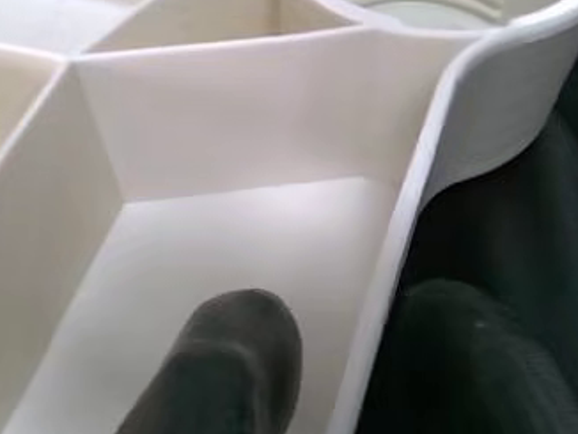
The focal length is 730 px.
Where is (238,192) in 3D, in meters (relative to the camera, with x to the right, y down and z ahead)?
(-0.010, -0.005, 0.145)

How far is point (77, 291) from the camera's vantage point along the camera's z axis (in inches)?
5.34

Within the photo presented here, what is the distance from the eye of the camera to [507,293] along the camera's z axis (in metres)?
0.12

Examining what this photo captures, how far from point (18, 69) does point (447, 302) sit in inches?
3.54

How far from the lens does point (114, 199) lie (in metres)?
0.14

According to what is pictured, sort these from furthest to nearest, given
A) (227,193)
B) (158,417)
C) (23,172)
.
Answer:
(227,193), (23,172), (158,417)

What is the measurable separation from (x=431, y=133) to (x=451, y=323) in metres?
0.03

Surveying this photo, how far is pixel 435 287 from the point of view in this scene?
9.3 centimetres

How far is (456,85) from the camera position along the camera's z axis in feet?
0.37

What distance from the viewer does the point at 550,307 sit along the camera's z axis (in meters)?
0.12

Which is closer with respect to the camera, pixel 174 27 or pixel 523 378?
pixel 523 378

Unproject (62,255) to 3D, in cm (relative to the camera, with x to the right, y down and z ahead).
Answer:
(-4.1, 0.7, 12.9)

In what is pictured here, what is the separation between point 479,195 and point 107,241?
0.238ft

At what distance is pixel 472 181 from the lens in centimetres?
13.7

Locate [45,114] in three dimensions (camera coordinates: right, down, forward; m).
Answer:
(-0.040, -0.017, 0.118)

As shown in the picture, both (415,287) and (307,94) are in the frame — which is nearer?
(415,287)

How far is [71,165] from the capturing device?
5.01 inches

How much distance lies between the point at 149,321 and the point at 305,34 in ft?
0.19

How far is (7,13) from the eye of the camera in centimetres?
18.2

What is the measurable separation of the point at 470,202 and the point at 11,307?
0.08 meters

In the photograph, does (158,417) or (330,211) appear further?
(330,211)

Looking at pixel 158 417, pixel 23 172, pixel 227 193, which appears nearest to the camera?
pixel 158 417

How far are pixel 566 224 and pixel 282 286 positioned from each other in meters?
0.05
